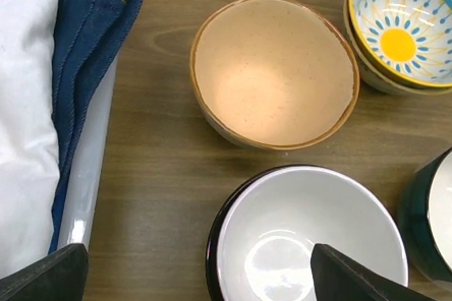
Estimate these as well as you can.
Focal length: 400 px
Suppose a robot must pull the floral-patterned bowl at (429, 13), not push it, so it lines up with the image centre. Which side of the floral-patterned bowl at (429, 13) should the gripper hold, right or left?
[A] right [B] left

B

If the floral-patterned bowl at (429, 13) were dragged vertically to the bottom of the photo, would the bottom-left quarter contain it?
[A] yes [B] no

B

